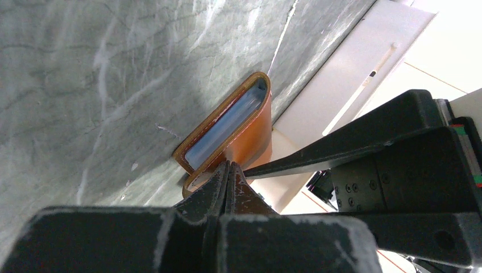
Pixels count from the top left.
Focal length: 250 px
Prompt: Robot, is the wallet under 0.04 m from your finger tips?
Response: Yes.

